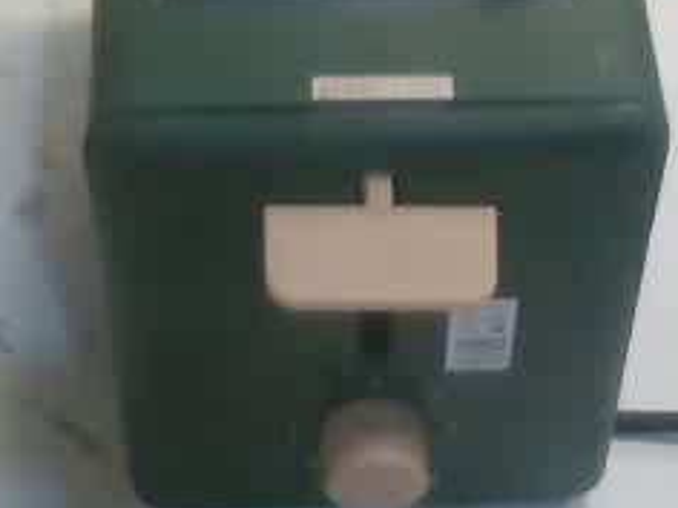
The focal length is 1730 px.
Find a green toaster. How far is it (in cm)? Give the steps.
Location: (377, 162)
Edge pixels: (87, 157), (665, 157)
Apparent size = 665 - 87 = 578 px
Physical size ~ 12.3 cm
Distance = focal length * physical size / apparent size = 1730 * 12.3 / 578 = 36.8 cm
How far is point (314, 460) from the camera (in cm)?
46.2
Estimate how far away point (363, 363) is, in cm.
42.7
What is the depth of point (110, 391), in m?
0.516
